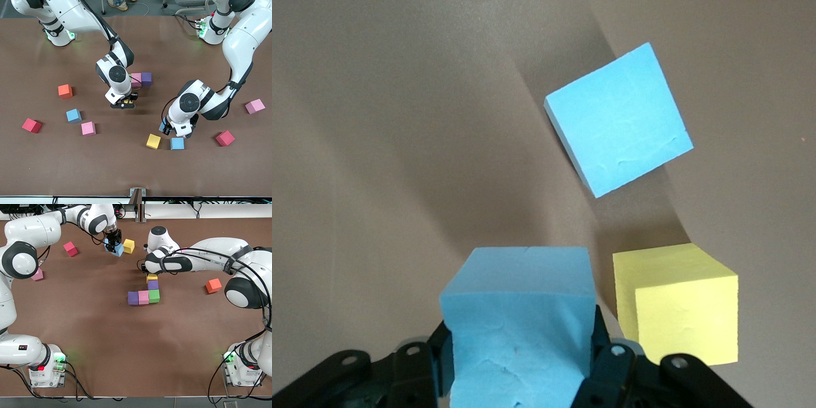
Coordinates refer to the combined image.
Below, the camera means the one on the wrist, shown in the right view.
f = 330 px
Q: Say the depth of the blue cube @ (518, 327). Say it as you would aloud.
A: Thirteen centimetres
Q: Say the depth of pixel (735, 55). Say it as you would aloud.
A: Twenty-two centimetres
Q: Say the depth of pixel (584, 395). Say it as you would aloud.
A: Nine centimetres
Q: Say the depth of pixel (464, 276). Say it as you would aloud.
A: Fourteen centimetres
